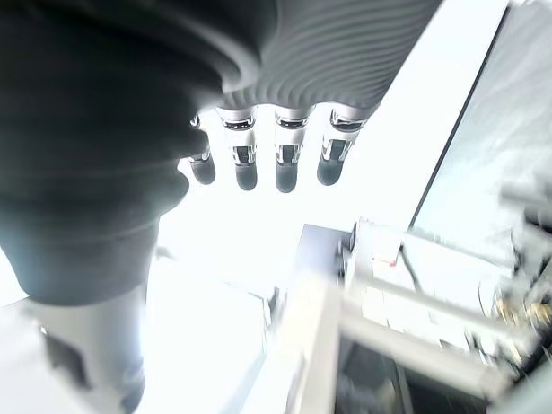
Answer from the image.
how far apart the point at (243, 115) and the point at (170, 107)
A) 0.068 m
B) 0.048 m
A

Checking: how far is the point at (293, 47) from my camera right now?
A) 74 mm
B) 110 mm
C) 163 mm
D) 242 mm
A

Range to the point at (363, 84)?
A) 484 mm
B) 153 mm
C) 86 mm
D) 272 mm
C

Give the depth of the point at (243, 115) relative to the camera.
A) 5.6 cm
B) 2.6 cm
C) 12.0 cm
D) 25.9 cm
C

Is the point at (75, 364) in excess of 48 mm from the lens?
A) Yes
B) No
A

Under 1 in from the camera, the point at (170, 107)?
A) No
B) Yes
A

